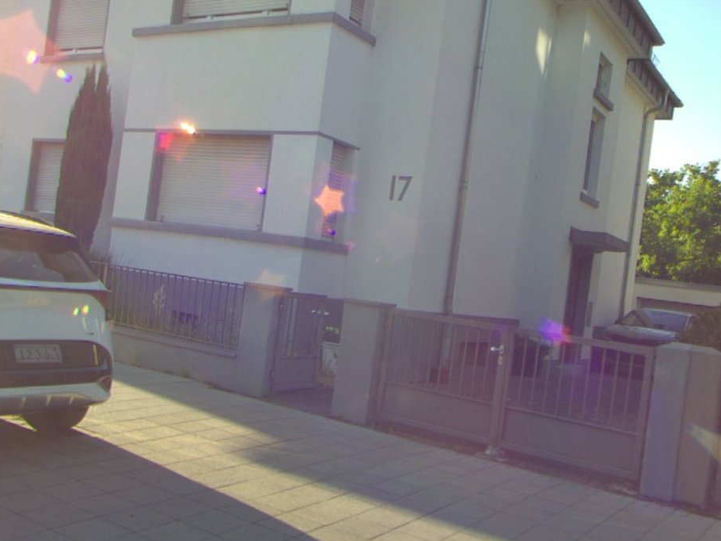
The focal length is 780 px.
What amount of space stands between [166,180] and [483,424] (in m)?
7.65

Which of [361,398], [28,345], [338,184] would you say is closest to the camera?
[28,345]

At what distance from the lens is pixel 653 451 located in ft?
20.2

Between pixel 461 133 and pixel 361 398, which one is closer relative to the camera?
pixel 361 398

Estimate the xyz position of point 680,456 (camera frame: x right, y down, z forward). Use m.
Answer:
(2.56, 1.43, 6.07)

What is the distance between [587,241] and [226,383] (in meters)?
8.34

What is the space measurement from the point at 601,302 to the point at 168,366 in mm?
12419

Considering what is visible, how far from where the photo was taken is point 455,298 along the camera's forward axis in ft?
40.5

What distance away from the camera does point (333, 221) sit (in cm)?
1171

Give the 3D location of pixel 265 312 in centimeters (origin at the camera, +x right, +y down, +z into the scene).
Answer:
(-103, 45, 865)

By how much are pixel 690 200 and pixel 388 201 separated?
90.4ft

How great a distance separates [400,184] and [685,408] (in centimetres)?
607

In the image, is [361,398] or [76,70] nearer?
[361,398]

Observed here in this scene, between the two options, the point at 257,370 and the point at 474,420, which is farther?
the point at 257,370

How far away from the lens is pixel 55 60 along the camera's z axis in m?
16.0

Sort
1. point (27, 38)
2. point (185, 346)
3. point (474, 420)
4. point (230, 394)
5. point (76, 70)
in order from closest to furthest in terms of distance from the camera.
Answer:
point (474, 420) → point (230, 394) → point (185, 346) → point (76, 70) → point (27, 38)

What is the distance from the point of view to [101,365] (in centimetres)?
562

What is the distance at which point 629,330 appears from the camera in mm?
17016

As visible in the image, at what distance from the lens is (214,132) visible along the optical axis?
1208 cm

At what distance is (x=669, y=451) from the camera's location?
6.12 m

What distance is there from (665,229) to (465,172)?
26.6 meters

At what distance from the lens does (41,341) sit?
5241mm

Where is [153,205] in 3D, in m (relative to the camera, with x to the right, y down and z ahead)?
(-3.32, -1.01, 12.85)
